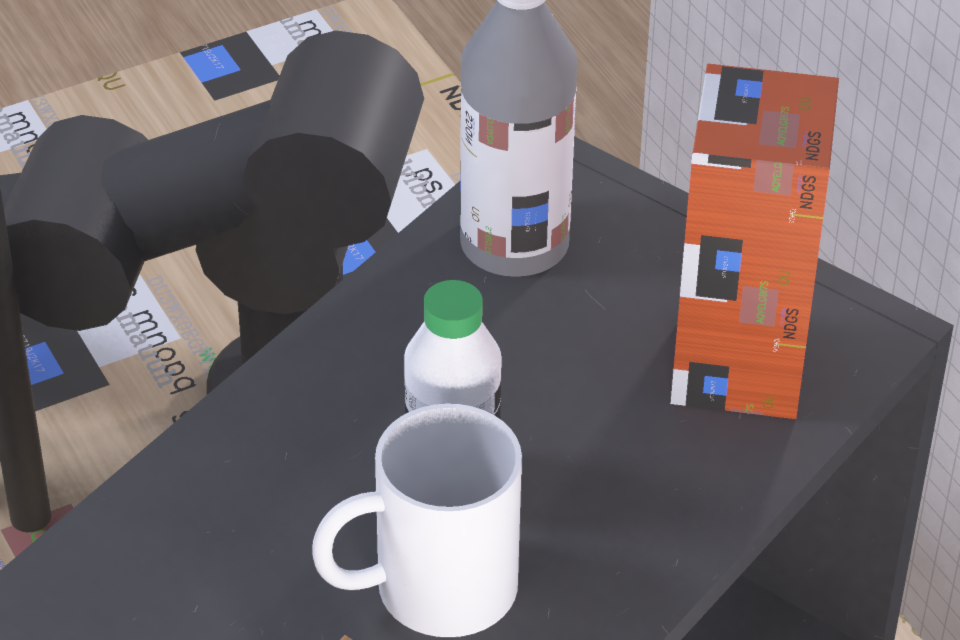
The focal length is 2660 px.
Query: Range to the mug at [438, 546]?
Result: Depth: 132 cm.
Query: Can I get the width of the box at [752, 238]?
Result: The box at [752, 238]: about 7 cm.
Query: How far is the box at [752, 238] from me, looking through this camera?
Result: I'd estimate 140 cm.
Query: Length of the straight line joining the mug at [438, 546] and the box at [752, 238]?
Result: Estimated: 24 cm.
